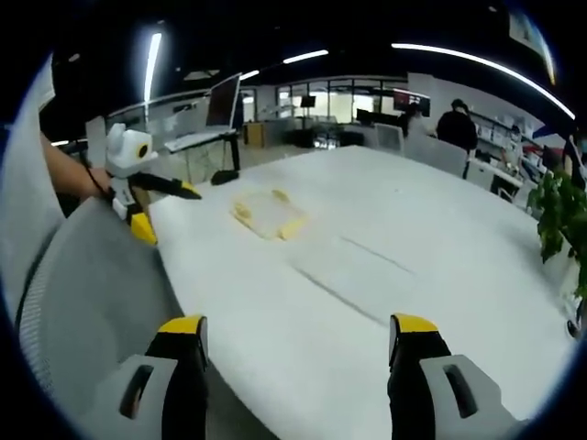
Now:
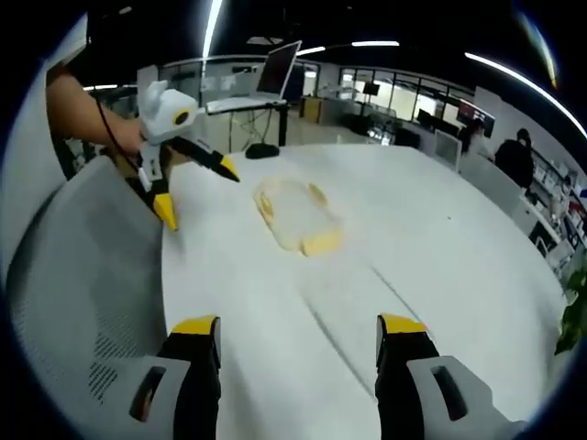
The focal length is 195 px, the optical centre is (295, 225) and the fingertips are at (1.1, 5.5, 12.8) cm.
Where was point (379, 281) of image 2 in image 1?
[353, 245]
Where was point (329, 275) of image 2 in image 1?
[308, 248]
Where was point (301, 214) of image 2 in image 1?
[271, 213]
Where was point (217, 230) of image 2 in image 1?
[202, 241]
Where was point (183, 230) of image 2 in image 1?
[173, 248]
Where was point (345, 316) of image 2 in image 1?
[332, 272]
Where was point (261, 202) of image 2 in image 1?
[236, 210]
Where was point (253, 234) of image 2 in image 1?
[234, 235]
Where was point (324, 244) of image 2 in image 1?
[297, 229]
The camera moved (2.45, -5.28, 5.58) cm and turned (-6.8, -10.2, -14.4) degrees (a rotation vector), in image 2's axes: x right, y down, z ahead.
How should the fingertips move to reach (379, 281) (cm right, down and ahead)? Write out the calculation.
In image 1: (353, 245)
Lens distortion: too large to triangulate
Estimated depth ≈ 23.6 cm
Right of the camera ≈ 11.1 cm
Down from the camera ≈ 7.6 cm
From the fingertips = (right, down, depth) - fingertips = (11.1, 7.6, 23.6) - (1.1, 5.5, 12.8) = (10.0, 2.1, 10.8) cm
Between the fingers? no
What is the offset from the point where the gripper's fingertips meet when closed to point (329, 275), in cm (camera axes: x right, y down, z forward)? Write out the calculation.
In image 1: (308, 248)
Lens distortion: small
Corrected for the turn = (308, 248) rotated by (6.8, 10.2, 14.4) degrees = (340, 232)
Shift in y = 232 - 275 = -43 px
Pixels from centre = 232 - 225 = 7 px
Depth = (focal length · move down - pixels from centre · move ahead) / shift = (195 · (-5.28) - 7 · 5.58) / (-43) = (-1029.6 - 39.06) / (-43) = -1068.66 / (-43) = 24.9 cm
Right of the camera ≈ 4.5 cm
Down from the camera ≈ 6.7 cm
From the fingertips = (right, down, depth) - fingertips = (4.5, 6.7, 24.9) - (1.1, 5.5, 12.8) = (3.4, 1.2, 12.1) cm
Between the fingers? no
